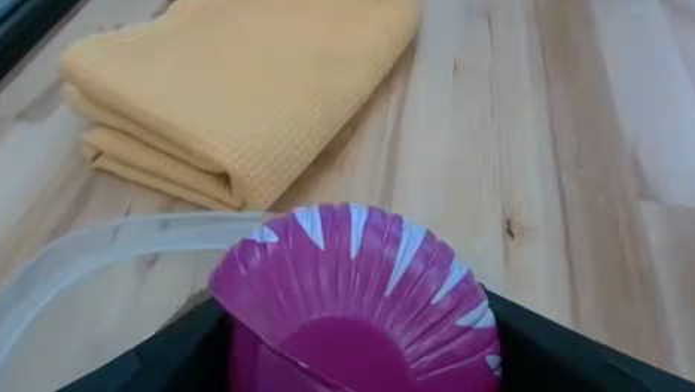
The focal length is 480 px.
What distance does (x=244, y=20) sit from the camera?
10.72 inches

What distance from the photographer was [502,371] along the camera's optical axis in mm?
83

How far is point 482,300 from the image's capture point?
0.243 feet

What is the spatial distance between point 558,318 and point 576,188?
72 millimetres

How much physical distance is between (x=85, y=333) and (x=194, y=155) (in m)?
0.084

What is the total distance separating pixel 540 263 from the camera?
20.9 centimetres

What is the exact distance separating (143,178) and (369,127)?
0.119m

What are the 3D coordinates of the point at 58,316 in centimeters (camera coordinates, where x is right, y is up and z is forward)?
(-11.8, -4.9, 18.3)

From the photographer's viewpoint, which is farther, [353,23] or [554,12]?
[554,12]

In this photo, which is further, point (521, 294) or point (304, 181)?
point (304, 181)

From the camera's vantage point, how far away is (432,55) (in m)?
0.307

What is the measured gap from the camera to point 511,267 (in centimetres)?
20.7

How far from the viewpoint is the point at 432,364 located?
6.7 cm

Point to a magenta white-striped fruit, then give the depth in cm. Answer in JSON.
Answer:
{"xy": [365, 330], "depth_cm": 6.8}

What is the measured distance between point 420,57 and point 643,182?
0.457 ft

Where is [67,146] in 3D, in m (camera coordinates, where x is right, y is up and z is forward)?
(-0.151, 0.027, 0.248)

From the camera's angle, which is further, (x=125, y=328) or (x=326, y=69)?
(x=326, y=69)

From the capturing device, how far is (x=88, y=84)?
0.216 m
